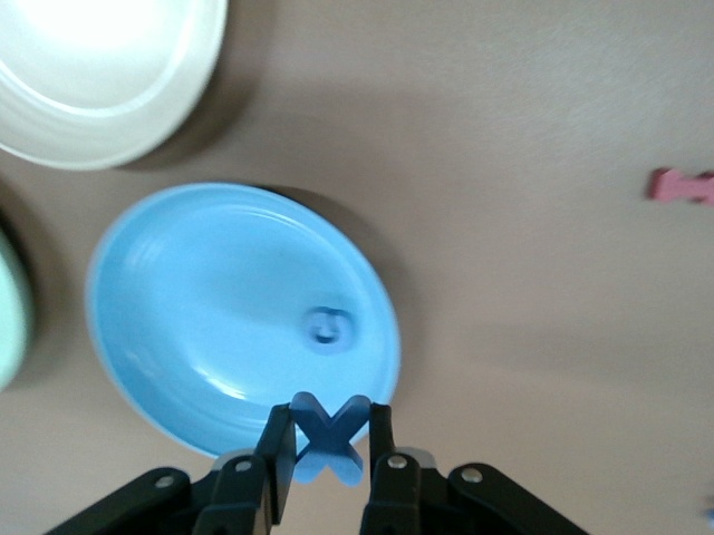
Q: Give the pixel coordinates of a small blue letter. Answer "N/A" if you can't see it.
A: [326, 328]
Q: I need to know: is the point at [490, 502] nearer the camera than the point at [509, 157] is?
A: Yes.
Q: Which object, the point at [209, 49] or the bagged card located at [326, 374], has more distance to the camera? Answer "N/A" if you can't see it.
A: N/A
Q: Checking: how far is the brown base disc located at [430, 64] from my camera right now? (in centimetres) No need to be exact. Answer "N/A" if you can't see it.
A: N/A
Q: What's farther from the viewpoint: the dark red letter or the point at [98, 210]? Answer "N/A" if you can't see it.
A: The point at [98, 210].
Q: How far are the point at [132, 400] and the blue plate located at [200, 290] from each other? (in centimetres) No need to be exact. Answer "N/A" if you can't see it.
A: Approximately 10 centimeters.
